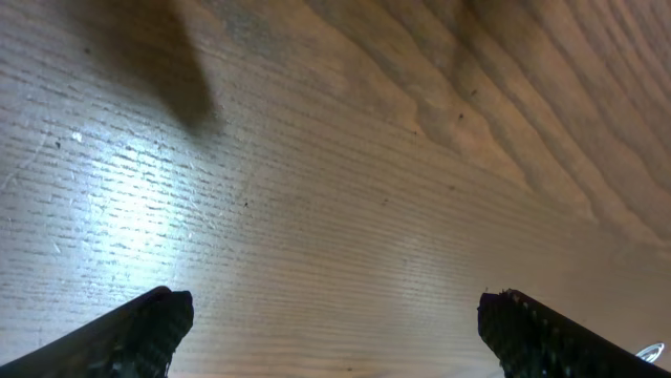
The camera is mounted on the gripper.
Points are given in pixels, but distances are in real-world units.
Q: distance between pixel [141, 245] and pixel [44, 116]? 2.2 in.
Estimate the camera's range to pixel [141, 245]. 5.3 in.
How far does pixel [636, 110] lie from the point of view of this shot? 7.7 in.
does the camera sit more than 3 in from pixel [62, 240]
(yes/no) Yes.
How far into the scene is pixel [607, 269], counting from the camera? 12.4 in.
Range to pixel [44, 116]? 3.9 in.
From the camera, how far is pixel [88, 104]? 4.0 in.
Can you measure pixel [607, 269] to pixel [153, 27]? 15.5 in.
